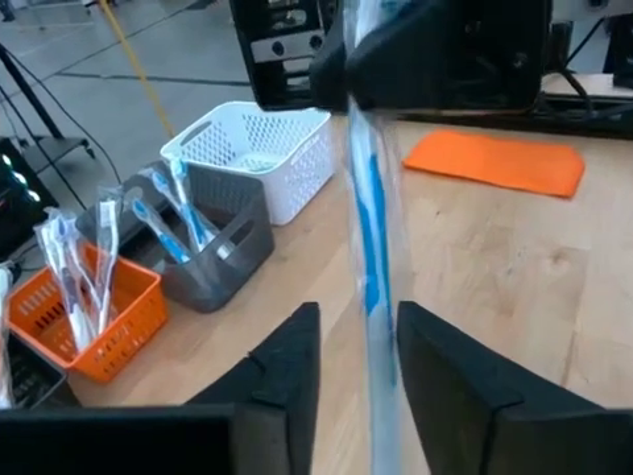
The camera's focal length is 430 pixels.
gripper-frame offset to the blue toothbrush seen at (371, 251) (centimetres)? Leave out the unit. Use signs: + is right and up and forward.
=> (0.4, 1.4, 0.9)
